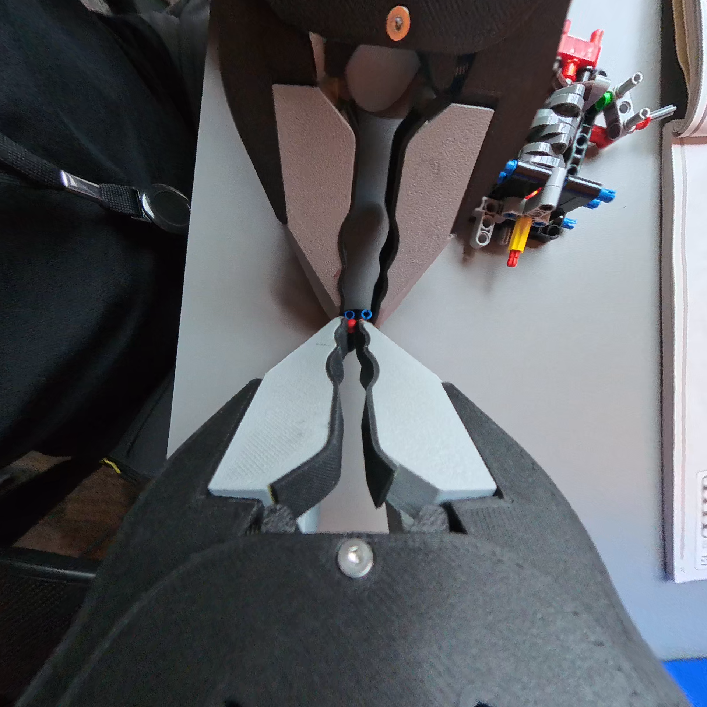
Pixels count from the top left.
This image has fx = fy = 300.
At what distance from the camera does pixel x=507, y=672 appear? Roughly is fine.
Its depth is about 39 mm.
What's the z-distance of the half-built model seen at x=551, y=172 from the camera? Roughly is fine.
Looks like 129 mm.
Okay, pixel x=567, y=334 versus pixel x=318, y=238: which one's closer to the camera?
Pixel x=318, y=238 is in front.
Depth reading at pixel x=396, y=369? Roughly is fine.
Close to 102 mm.
